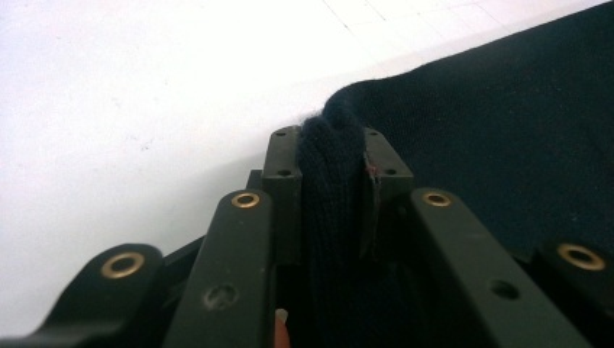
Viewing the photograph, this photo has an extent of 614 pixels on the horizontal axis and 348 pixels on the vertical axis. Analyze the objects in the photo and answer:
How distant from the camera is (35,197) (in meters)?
0.098

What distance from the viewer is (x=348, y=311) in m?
0.089

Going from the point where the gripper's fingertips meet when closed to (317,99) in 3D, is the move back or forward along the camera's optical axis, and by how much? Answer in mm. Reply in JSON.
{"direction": "forward", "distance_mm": 38}

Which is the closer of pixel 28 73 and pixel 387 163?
pixel 387 163

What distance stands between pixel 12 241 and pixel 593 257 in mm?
145

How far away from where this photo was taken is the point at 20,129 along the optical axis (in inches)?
4.28

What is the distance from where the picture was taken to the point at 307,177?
0.299ft

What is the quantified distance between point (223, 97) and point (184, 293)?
100mm

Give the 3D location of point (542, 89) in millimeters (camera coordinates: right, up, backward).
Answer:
(130, 47, -172)

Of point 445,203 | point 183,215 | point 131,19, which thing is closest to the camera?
point 445,203

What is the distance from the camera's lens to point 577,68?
18.7 cm

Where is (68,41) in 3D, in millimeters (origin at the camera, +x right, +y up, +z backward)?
(-103, 57, -134)

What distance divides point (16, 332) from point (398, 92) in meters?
0.153

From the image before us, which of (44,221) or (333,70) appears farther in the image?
(333,70)

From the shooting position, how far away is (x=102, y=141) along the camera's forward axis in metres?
0.113

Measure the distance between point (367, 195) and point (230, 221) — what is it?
0.129 feet

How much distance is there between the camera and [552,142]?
6.06 inches

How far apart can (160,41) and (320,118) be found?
0.094 metres

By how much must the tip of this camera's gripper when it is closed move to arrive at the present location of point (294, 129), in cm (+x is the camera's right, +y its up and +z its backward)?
(-0.9, 1.2, -0.8)

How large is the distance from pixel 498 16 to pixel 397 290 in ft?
0.768

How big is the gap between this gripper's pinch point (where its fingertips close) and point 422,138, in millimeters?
53

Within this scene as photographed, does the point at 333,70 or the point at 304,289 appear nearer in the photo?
the point at 304,289

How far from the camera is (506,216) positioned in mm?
122

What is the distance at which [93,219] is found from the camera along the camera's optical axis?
0.098 meters

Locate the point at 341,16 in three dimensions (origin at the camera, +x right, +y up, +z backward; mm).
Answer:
(20, 94, -187)

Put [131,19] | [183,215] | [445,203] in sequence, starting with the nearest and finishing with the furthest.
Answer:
[445,203], [183,215], [131,19]

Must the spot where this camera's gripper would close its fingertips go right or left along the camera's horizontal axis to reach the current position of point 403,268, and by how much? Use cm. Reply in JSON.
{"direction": "right", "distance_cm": 2.0}
